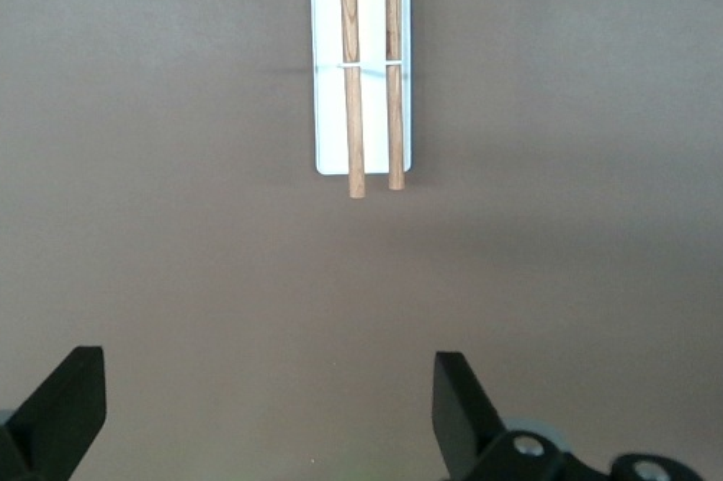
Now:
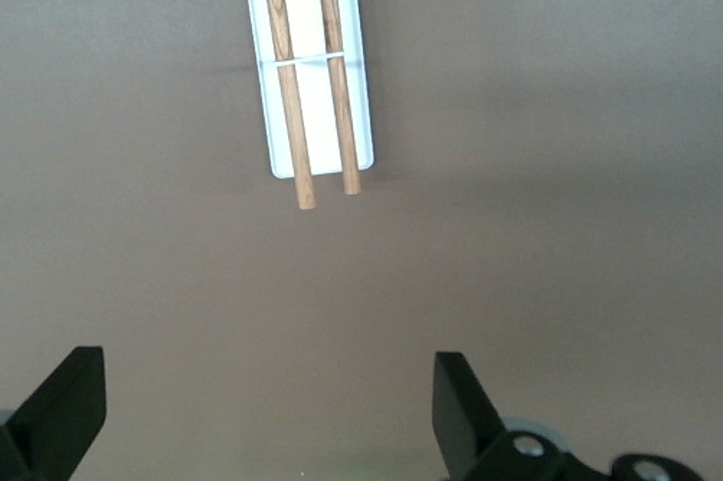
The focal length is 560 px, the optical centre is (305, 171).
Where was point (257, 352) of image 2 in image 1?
[282, 339]
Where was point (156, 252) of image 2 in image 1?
[198, 235]
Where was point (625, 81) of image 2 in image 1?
[644, 114]
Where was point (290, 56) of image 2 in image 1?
[357, 59]
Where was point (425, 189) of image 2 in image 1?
[455, 197]
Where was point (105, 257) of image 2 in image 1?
[150, 235]
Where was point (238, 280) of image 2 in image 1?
[272, 268]
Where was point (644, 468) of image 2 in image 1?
on the gripper
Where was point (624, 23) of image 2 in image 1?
[646, 62]
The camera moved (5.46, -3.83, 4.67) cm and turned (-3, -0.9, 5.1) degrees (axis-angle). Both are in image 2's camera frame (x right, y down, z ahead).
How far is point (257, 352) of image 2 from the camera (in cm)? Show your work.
In image 1: (282, 339)
Lens distortion: small
With the camera's turn undone = (282, 339) rotated by (3, 0.9, -5.1) degrees = (305, 308)
Parallax in x = 305 − 257 = 48 px
Pixels from centre = 305 − 305 = 0 px
Depth = (focal length × move right − pixels from centre × move ahead) / parallax = (560 × 5.46 − 0 × 4.67) / 48 = (3057.6 − 0) / 48 = 3057.6 / 48 = 63.7 cm
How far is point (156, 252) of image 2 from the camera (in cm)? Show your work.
In image 1: (198, 235)
Lens distortion: small
With the camera's turn undone = (198, 235) rotated by (3, 0.9, -5.1) degrees = (212, 214)
Parallax in x = 212 − 156 = 56 px
Pixels from centre = 212 − 305 = -93 px
Depth = (focal length × move right − pixels from centre × move ahead) / parallax = (560 × 5.46 − (-93) × 4.67) / 56 = (3057.6 − (-434.31)) / 56 = 3491.91 / 56 = 62.4 cm
